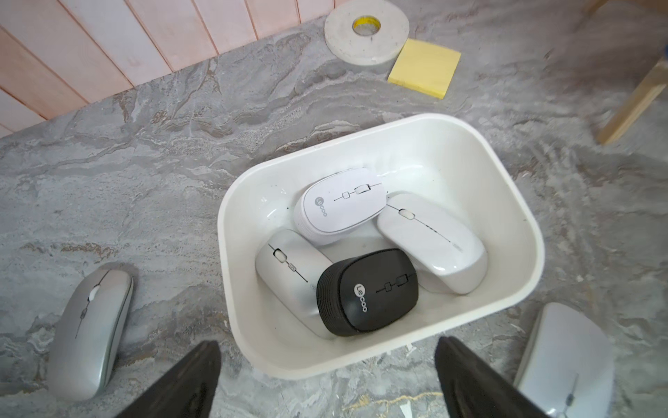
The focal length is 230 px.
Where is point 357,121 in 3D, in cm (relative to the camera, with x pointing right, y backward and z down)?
(3.7, -29.8, -11.0)

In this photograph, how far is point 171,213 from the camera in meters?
0.274

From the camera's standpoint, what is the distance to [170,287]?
247mm

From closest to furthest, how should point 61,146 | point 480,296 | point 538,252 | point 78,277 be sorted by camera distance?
1. point 538,252
2. point 480,296
3. point 78,277
4. point 61,146

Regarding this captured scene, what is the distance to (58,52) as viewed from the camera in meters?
0.304

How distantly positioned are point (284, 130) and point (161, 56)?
23.4cm

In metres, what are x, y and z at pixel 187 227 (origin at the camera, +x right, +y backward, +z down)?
(-0.160, -0.268, 0.015)

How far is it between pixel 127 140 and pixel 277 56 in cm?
23.2

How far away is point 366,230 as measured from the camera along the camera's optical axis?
24.9 cm

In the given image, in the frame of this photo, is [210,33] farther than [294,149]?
Yes

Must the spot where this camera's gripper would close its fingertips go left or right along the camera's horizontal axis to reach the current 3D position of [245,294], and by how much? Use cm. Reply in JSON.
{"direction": "left", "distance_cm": 7.1}

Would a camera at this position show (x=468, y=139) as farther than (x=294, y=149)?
No

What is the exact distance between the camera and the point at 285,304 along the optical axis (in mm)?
215

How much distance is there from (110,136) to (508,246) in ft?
1.567

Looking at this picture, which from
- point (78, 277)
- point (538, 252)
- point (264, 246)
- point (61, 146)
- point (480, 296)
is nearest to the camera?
point (538, 252)

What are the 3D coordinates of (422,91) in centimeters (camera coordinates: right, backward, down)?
(12.2, -30.2, -14.8)

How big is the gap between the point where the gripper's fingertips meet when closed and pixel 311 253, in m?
0.132

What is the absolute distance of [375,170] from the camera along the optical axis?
0.862 feet

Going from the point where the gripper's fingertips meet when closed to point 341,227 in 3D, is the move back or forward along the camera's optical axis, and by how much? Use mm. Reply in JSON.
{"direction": "forward", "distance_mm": 131}

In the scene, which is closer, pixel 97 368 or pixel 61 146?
pixel 97 368

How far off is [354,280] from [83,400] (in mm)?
260

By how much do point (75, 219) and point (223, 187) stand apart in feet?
0.596

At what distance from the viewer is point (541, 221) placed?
0.244 meters

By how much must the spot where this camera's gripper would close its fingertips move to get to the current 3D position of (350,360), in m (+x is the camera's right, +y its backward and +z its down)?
(0.015, -0.063, 0.042)

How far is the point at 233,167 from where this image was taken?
0.948 feet

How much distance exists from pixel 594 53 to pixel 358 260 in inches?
16.37

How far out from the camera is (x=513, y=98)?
29.4 cm
